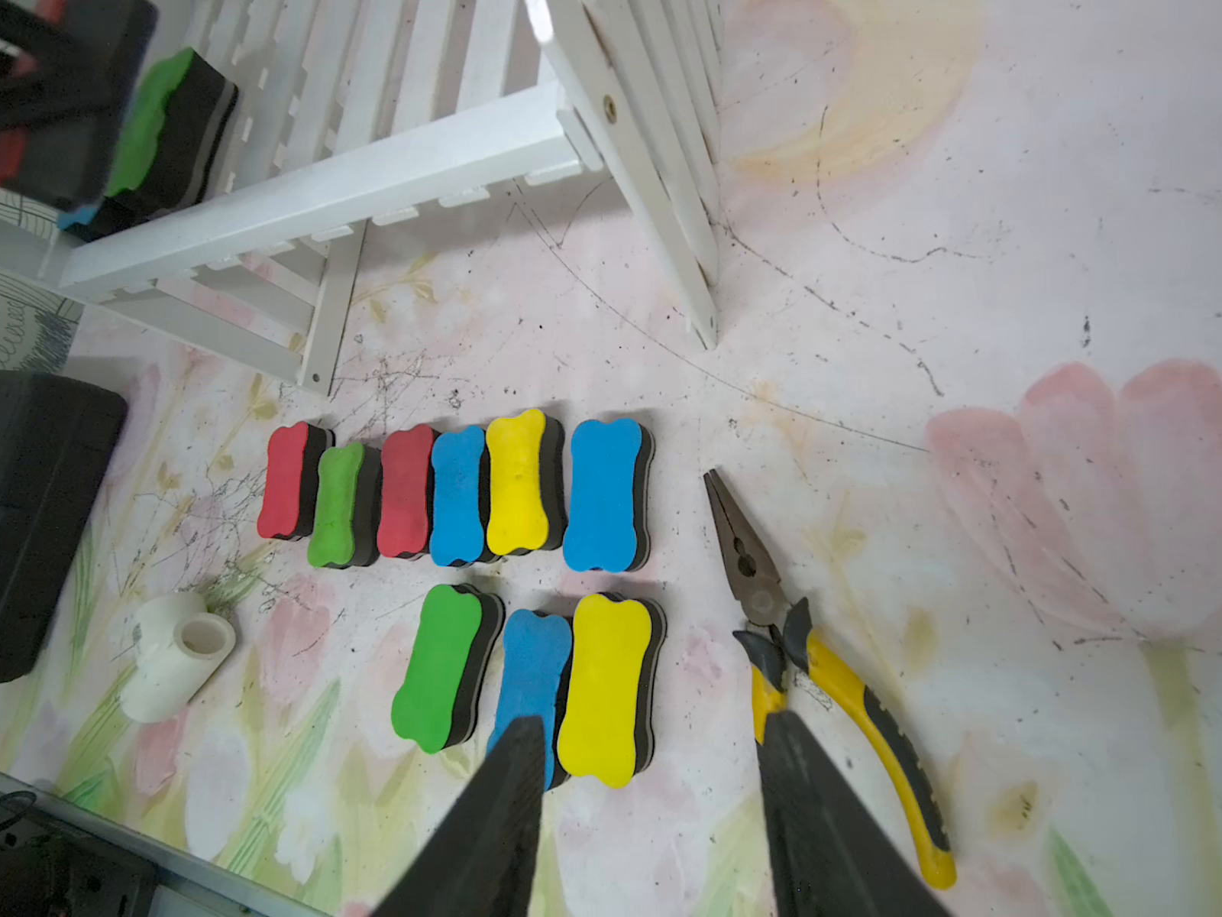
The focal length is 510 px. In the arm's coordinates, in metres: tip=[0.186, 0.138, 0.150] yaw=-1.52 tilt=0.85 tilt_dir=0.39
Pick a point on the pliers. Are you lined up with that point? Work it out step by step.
Pliers: at (779, 638)
Where the gripper would land if it went straight down: (760, 685)
Offset right in the image: about 0.008 m
Offset up in the image: about 0.017 m
Image right, in the arm's axes = (cos(yaw), sin(yaw)) = (cos(-1.52), sin(-1.52)) = (0.051, -0.999)
Image up, in the arm's axes = (-sin(yaw), cos(yaw)) = (0.999, 0.051)
Move = offset right * image right + offset up * image up = 0.008 * (0.051, -0.999) + 0.017 * (0.999, 0.051) = (0.017, -0.007) m
New position = tip + move = (0.186, 0.138) + (0.017, -0.007) = (0.203, 0.131) m
Length of the move = sqrt(0.017^2 + (-0.007)^2) = 0.018 m
Lined up (within 0.02 m)? 0.018 < 0.02, so yes
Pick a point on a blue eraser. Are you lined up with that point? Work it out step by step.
Blue eraser: at (540, 635)
Where the gripper would land if it went straight down: (760, 685)
Offset right in the image: about -0.101 m
Offset up in the image: about 0.017 m
Image right, in the arm's axes = (cos(yaw), sin(yaw)) = (cos(-1.52), sin(-1.52)) = (0.051, -0.999)
Image up, in the arm's axes = (-sin(yaw), cos(yaw)) = (0.999, 0.051)
Move = offset right * image right + offset up * image up = -0.101 * (0.051, -0.999) + 0.017 * (0.999, 0.051) = (0.012, 0.102) m
New position = tip + move = (0.186, 0.138) + (0.012, 0.102) = (0.198, 0.240) m
Length of the move = sqrt(0.012^2 + 0.102^2) = 0.103 m
Lined up (within 0.02 m)? 0.103 >= 0.02, so no
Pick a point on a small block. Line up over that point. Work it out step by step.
Small block: at (295, 444)
Where the gripper would land if it went straight down: (760, 685)
Offset right in the image: about -0.296 m
Offset up in the image: about 0.127 m
Image right, in the arm's axes = (cos(yaw), sin(yaw)) = (cos(-1.52), sin(-1.52)) = (0.051, -0.999)
Image up, in the arm's axes = (-sin(yaw), cos(yaw)) = (0.999, 0.051)
Move = offset right * image right + offset up * image up = -0.296 * (0.051, -0.999) + 0.127 * (0.999, 0.051) = (0.112, 0.302) m
New position = tip + move = (0.186, 0.138) + (0.112, 0.302) = (0.298, 0.440) m
Length of the move = sqrt(0.112^2 + 0.302^2) = 0.322 m
Lined up before the move (within 0.02 m)? 0.322 >= 0.02, so no
